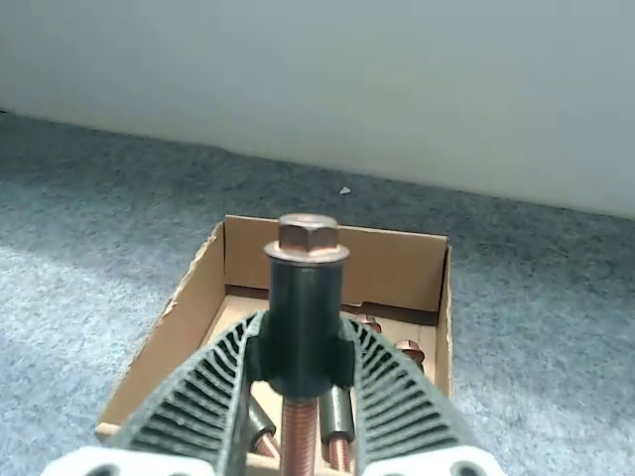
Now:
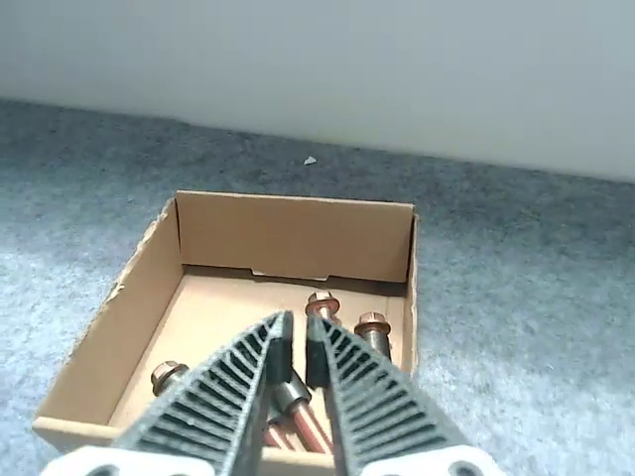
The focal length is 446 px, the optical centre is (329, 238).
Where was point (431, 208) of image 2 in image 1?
[460, 241]
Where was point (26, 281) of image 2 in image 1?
[80, 294]
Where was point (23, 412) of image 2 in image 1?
[76, 419]
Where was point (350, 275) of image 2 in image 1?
[384, 302]
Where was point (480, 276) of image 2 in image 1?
[510, 309]
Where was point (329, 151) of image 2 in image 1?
[363, 182]
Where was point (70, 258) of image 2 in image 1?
[121, 274]
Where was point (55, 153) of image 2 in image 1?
[107, 175]
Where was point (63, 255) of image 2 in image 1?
[114, 271]
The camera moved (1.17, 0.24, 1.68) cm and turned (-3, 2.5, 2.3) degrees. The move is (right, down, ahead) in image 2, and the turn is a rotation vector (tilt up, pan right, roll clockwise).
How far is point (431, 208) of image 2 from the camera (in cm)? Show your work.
In image 1: (460, 241)
Lens distortion: small
With the camera's turn undone = (460, 241) rotated by (3, -2.5, -2.3) degrees = (439, 213)
Shift in x = 439 - 431 = 8 px, too small to triangulate
Estimated depth ~ 34.2 cm
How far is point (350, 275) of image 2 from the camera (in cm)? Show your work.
In image 1: (384, 302)
Lens distortion: small
With the camera's turn undone = (384, 302) rotated by (3, -2.5, -2.3) degrees = (366, 276)
Shift in x = 366 - 350 = 16 px
Pixels from centre = 366 - 329 = 37 px
Depth = (focal length * move right - pixels from centre * move ahead) / shift = (446 * 1.17 - 37 * 1.68) / 16 = (521.82 - 62.16) / 16 = 459.66 / 16 = 28.7 cm
